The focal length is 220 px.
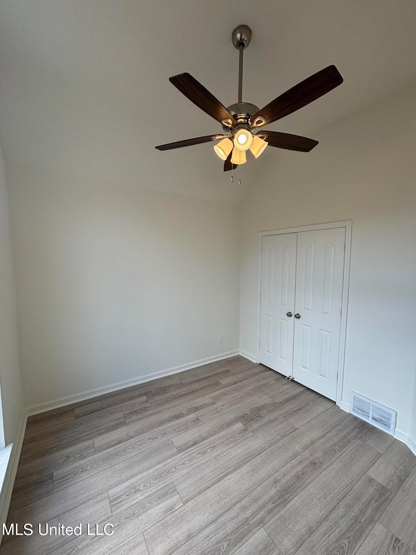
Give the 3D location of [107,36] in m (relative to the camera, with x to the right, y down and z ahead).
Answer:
(-0.64, -1.54, 1.39)

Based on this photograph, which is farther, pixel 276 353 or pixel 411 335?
pixel 276 353

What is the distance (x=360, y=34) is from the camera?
1.42 m

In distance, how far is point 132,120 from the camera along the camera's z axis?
2.11 metres

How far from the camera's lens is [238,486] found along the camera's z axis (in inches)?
62.9

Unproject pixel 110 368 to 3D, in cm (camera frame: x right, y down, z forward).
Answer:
(-126, 117, 279)

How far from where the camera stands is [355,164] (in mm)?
2227

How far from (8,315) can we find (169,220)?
6.65ft

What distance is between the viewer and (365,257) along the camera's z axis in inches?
86.1

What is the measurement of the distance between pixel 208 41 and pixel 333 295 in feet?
8.23

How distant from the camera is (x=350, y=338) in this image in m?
2.33

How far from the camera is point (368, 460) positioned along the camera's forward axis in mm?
1800

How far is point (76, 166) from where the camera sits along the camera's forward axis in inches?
94.0

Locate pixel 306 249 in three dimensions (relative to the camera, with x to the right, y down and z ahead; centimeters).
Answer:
(124, -35, 272)

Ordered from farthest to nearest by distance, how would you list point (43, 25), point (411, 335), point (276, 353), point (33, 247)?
point (276, 353)
point (33, 247)
point (411, 335)
point (43, 25)

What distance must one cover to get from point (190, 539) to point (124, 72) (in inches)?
125

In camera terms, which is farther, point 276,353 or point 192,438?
point 276,353

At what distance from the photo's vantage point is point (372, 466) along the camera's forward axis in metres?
1.75

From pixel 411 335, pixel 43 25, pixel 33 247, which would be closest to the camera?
pixel 43 25

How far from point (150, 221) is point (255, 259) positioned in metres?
1.71

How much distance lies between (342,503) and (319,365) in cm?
134

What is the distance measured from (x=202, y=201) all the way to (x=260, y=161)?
1022 mm

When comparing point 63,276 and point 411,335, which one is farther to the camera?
point 63,276
